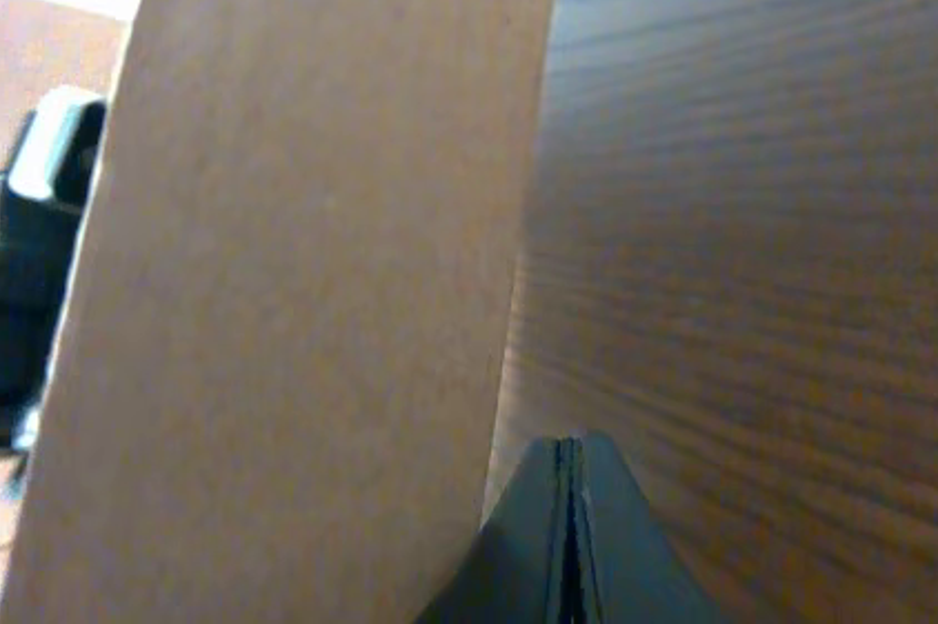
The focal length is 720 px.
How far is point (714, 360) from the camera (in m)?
0.18
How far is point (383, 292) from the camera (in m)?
0.08
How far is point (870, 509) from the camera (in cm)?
14.1
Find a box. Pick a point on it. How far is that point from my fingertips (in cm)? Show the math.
Where the fingertips would meet: pixel (569, 485), depth ≈ 9.5 cm
Box: pixel (258, 467), depth ≈ 7.1 cm
Forward = object depth − fingertip depth = 7.1 − 9.5 = -2.4 cm
Right of the fingertips ≈ -3.1 cm
Down from the fingertips ≈ -1.0 cm
Total distance = √(forward² + right² + down²) = √((-2.4)² + (-3.1)² + (-1.0)²) = 4.0 cm
